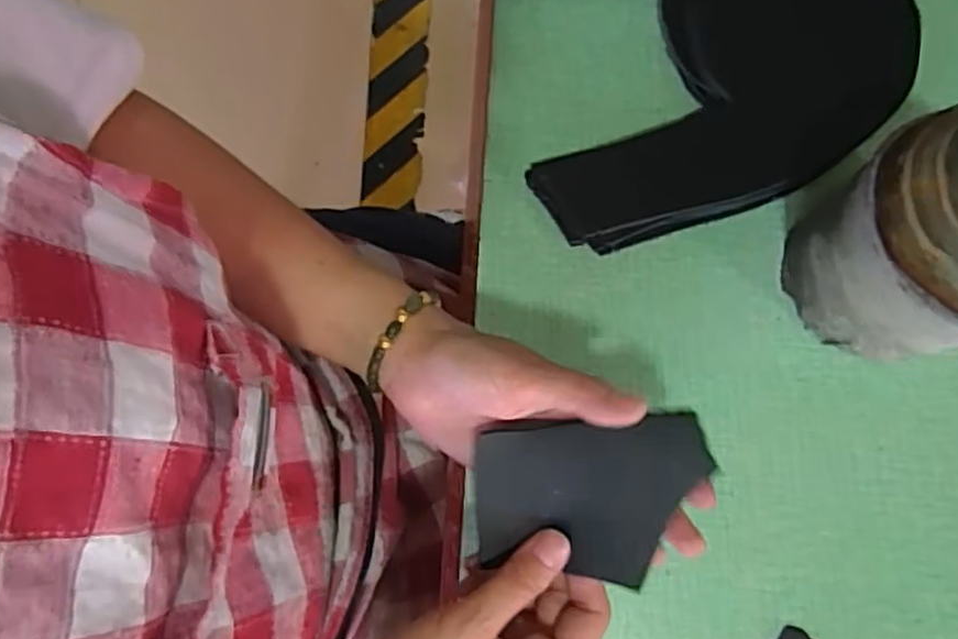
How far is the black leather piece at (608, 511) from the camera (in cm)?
34.8
